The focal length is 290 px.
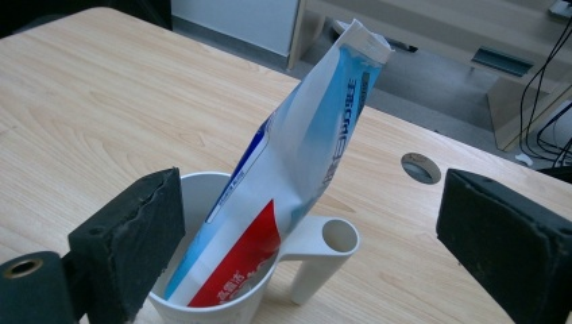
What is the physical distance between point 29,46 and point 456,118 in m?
1.746

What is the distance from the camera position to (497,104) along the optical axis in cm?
164.7

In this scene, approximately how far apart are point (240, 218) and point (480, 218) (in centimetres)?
9.2

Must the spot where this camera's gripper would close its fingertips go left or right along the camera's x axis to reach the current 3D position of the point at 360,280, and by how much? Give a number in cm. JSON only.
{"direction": "right", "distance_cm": 5.4}

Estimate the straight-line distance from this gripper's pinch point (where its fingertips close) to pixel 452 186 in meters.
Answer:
0.048

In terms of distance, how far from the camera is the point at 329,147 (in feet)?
0.359

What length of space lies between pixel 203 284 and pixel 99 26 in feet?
1.531

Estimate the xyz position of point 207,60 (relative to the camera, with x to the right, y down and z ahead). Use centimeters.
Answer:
(-11.5, -14.9, 42.9)

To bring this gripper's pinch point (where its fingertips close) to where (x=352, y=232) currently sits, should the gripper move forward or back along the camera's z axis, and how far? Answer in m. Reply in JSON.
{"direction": "forward", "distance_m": 0.046}

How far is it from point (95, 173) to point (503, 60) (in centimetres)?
151.0

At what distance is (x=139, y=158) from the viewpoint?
28.8 cm

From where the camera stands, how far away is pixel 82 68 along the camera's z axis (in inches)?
14.40

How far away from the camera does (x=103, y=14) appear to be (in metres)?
0.465

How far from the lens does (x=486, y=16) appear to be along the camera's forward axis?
45.21 inches

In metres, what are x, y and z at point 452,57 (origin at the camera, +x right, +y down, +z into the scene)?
(0.739, -0.461, 1.288)

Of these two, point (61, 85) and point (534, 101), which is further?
point (534, 101)

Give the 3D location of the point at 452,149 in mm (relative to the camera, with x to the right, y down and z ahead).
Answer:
(222, -17, 388)

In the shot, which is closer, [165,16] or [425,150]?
[425,150]

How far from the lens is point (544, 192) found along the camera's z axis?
1.190 ft

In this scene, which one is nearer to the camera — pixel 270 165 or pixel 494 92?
pixel 270 165

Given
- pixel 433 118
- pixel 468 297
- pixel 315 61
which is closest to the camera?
pixel 468 297

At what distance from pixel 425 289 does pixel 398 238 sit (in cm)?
4.9

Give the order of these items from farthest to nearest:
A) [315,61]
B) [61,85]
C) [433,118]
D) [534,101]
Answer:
[315,61], [433,118], [534,101], [61,85]

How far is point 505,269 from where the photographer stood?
0.068 metres

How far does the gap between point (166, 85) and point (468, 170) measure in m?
0.399

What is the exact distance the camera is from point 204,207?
0.595 ft

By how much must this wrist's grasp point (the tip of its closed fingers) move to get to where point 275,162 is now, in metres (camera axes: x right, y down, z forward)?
(-0.013, -0.006, 0.009)
